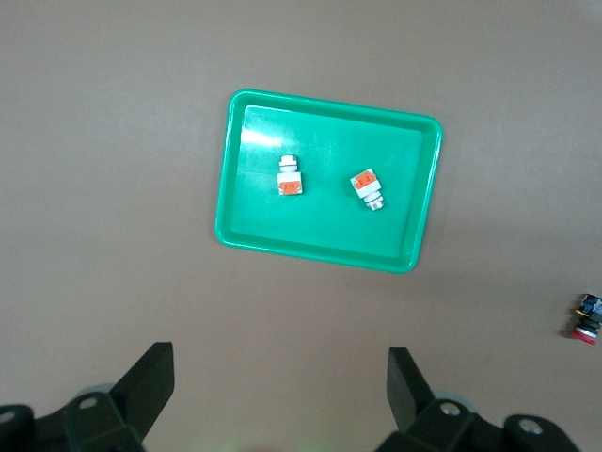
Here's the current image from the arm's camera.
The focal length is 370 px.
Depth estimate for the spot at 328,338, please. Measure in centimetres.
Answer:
64.7 centimetres.
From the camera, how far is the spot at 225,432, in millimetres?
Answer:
684 millimetres.
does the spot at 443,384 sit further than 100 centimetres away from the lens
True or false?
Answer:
False.
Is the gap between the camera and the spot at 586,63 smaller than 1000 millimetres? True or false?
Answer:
True.
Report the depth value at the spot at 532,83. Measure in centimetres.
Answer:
56.8 centimetres.
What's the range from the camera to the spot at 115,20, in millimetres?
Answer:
571 millimetres.
